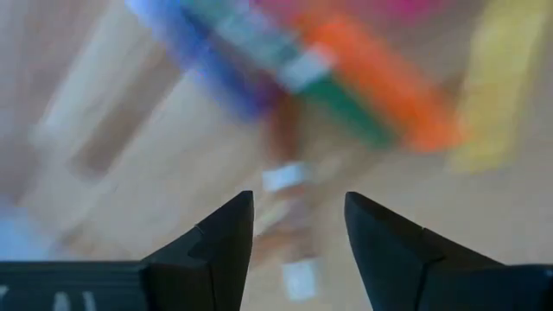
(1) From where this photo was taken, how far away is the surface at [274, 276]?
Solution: 0.176 m.
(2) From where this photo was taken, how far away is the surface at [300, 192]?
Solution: 0.151 m.
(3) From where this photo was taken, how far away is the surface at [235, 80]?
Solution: 0.131 m.
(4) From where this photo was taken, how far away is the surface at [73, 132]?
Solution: 0.151 m.
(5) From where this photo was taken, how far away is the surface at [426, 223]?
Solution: 0.150 m.
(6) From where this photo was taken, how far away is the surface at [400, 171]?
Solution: 0.140 m.
